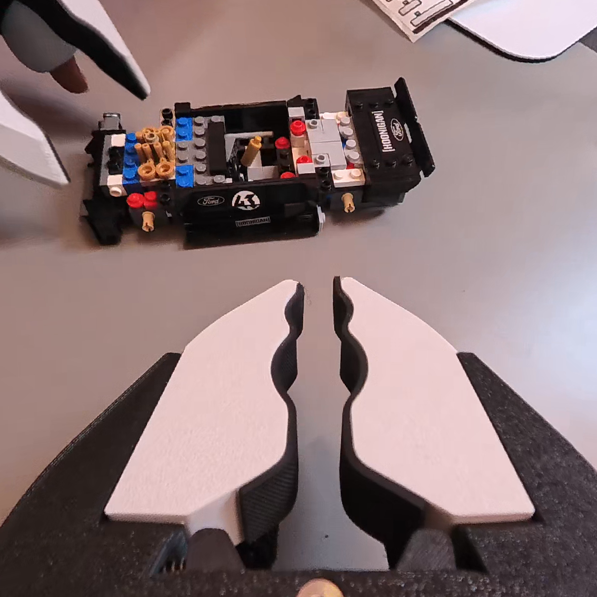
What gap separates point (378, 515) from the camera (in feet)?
0.227

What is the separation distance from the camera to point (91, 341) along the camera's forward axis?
7.45 inches

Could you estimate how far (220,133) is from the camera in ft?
0.692

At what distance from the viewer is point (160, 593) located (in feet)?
0.166

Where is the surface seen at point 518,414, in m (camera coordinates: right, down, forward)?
(0.042, 0.022, 0.077)

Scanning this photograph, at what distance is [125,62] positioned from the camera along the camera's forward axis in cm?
21.2

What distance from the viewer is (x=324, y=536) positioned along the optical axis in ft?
0.494

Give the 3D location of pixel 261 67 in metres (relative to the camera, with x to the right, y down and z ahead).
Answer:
(-0.022, -0.146, 0.277)

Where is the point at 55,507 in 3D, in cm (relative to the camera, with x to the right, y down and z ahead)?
(-3.6, 3.2, 6.5)

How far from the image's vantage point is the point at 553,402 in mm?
172

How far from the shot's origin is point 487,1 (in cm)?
30.4

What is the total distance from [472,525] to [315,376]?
0.121 m

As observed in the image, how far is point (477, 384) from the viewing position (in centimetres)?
8.4
